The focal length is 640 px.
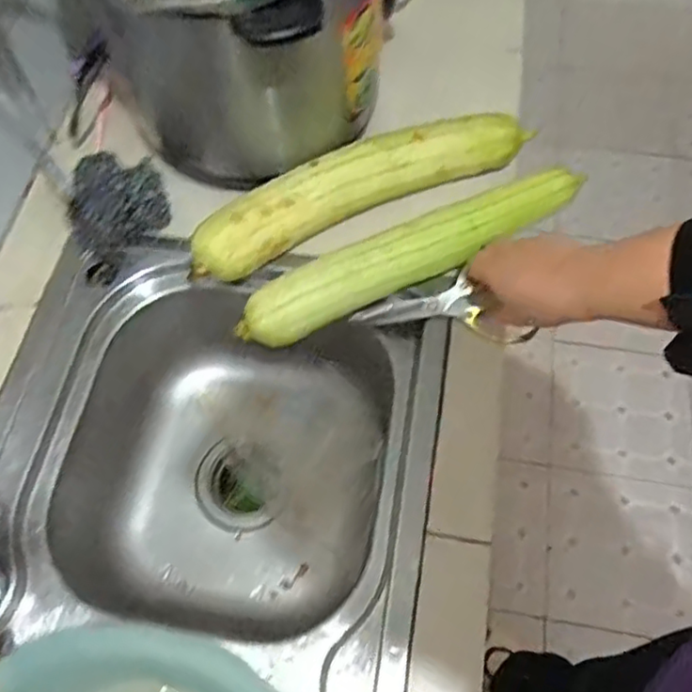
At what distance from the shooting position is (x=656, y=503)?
4.148ft

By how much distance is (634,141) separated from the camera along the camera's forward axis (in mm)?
1582

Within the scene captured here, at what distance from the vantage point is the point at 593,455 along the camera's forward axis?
1.30 m

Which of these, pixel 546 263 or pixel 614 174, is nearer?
pixel 546 263

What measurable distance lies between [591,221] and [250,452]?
45.89 inches

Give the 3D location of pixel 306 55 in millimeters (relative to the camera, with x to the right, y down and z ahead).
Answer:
(-34, -251, 550)

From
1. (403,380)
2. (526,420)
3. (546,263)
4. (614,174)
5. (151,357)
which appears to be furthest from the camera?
(614,174)

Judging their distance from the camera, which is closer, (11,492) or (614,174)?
(11,492)

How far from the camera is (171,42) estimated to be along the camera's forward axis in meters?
0.52

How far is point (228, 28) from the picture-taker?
500 millimetres

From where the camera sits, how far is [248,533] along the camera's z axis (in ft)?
2.26

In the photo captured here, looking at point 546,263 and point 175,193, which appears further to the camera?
point 175,193

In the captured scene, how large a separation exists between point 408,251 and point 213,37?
0.802 feet

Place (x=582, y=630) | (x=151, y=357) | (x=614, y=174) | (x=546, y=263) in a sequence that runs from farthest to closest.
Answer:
(x=614, y=174) > (x=582, y=630) > (x=151, y=357) > (x=546, y=263)

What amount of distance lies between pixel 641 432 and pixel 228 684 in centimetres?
109.4

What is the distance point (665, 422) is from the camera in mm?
1321

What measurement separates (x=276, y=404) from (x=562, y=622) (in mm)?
776

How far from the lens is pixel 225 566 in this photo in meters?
0.68

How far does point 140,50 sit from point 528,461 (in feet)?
3.42

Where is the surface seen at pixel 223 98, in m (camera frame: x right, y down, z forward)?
(-0.112, -0.226, 0.582)

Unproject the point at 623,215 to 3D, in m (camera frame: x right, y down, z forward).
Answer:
(0.675, -0.316, 1.546)

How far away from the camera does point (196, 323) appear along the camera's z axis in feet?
2.35

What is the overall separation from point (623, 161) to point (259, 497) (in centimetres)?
134.8
